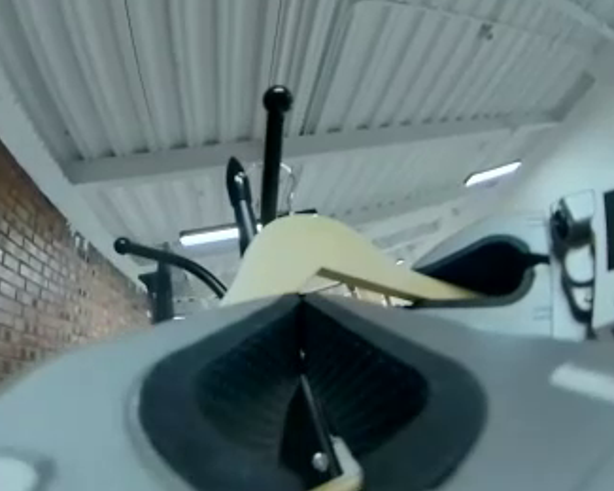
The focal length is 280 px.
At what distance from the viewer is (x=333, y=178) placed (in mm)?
2657

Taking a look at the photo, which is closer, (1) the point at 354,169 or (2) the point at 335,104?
(2) the point at 335,104

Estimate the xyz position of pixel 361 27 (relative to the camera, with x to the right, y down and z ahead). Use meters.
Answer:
(0.323, -1.147, 1.215)

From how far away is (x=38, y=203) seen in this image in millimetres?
1058

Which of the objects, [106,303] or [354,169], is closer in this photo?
[106,303]

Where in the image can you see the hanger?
(324, 255)

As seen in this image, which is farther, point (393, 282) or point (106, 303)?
point (106, 303)

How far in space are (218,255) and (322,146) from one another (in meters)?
2.008

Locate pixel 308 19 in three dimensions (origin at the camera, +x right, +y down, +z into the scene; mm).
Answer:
(26, -1093, 1100)

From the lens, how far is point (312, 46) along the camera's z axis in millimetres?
1256

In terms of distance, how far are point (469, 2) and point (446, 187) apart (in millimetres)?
3108

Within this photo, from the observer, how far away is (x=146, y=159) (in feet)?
5.279

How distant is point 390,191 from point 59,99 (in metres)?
3.338

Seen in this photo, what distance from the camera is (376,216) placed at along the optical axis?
3.696 metres

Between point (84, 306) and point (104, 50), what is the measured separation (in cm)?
145.3

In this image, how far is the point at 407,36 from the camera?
1348mm

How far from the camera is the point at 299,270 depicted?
0.579 feet

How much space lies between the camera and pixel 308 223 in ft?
0.653
